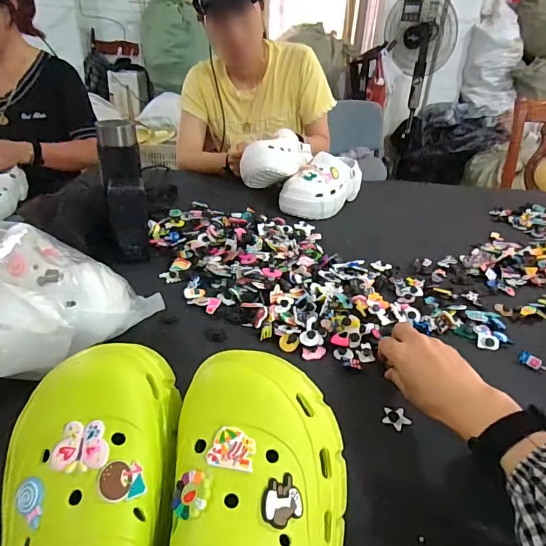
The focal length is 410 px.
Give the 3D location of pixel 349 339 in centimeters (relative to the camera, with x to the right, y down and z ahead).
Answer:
(9.7, 8.5, 52.6)

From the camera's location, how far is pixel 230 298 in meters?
0.601

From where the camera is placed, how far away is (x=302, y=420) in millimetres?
275

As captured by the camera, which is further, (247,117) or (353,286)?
(247,117)

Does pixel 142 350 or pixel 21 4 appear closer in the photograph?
pixel 142 350

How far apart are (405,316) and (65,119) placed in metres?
1.195

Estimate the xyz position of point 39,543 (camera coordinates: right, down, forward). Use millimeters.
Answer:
(-132, 154, 235)

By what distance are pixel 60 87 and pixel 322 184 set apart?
2.990ft

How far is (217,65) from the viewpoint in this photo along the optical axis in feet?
3.626

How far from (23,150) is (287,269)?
888 millimetres

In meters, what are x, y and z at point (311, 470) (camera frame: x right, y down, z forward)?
(0.024, 0.125, 0.262)

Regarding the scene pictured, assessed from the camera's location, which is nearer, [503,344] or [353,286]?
[503,344]

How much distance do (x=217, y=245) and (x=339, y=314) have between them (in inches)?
11.06

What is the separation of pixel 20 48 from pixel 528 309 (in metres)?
1.377

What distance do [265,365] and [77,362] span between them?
132 millimetres

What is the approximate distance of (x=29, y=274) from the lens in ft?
1.588

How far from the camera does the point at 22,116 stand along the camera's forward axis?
1189mm

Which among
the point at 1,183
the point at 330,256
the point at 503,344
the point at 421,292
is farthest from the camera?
the point at 1,183

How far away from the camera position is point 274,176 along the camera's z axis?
864 millimetres

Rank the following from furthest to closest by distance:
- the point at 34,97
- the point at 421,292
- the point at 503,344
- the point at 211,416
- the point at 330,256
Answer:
the point at 34,97 > the point at 330,256 > the point at 421,292 > the point at 503,344 > the point at 211,416

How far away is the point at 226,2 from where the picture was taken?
91.2 cm

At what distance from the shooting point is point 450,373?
38.1 cm

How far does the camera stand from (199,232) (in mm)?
757
